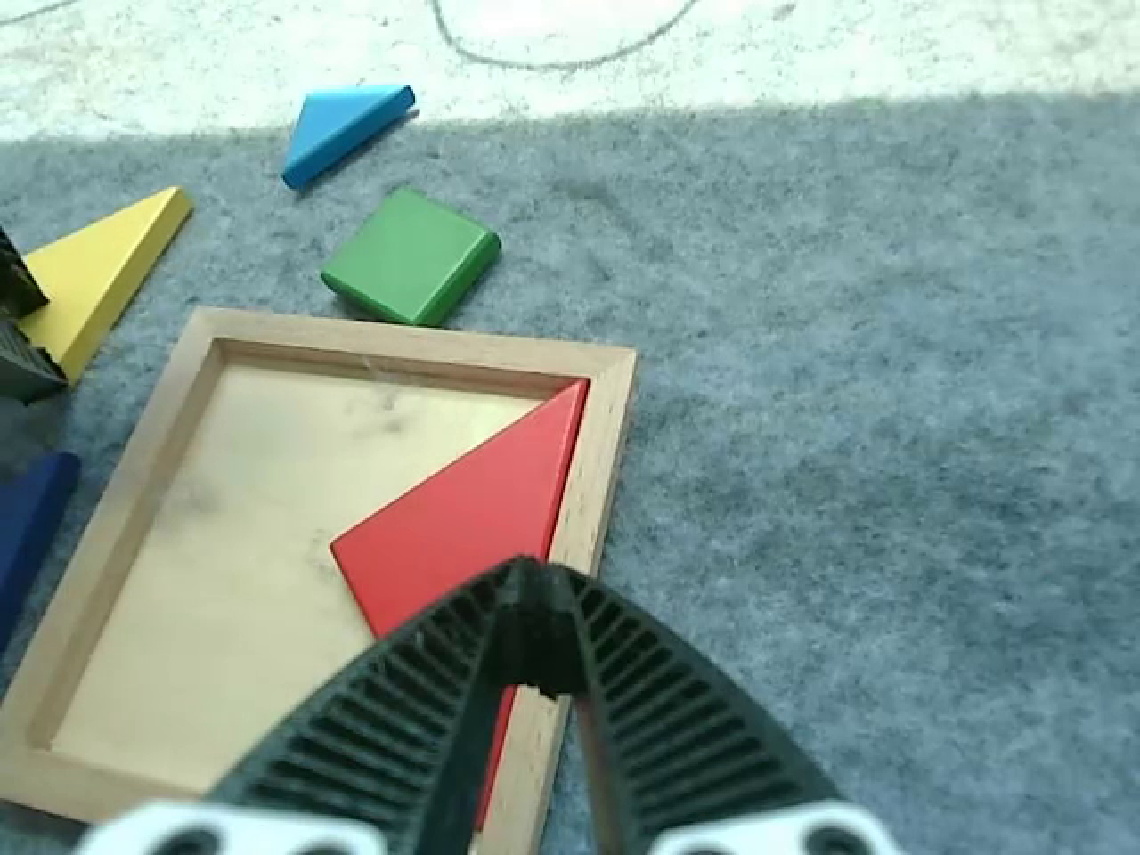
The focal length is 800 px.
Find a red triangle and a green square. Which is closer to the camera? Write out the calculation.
Red triangle: at (472, 517), depth ≈ 17.3 cm
Green square: at (415, 255), depth ≈ 21.1 cm
Comparison: 17.3 < 21.1
Answer: red triangle
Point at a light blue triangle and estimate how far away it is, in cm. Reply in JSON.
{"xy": [348, 130], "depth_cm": 23.8}
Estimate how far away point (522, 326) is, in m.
0.206
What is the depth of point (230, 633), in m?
0.177
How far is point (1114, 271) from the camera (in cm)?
18.6
